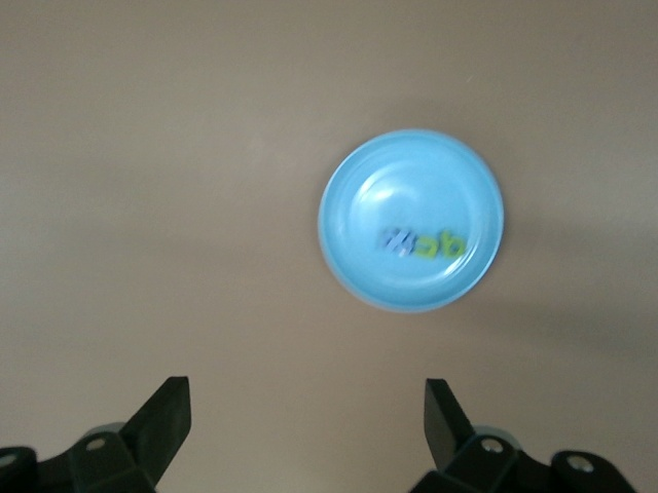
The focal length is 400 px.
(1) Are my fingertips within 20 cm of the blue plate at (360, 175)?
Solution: no
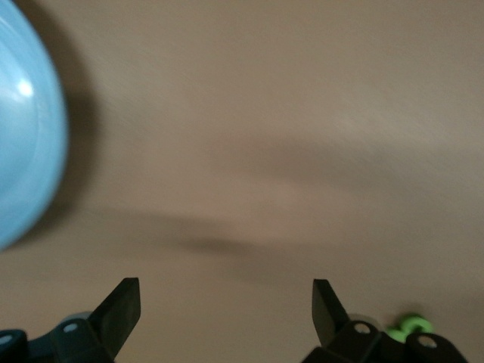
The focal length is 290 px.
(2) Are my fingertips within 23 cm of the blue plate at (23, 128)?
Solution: yes
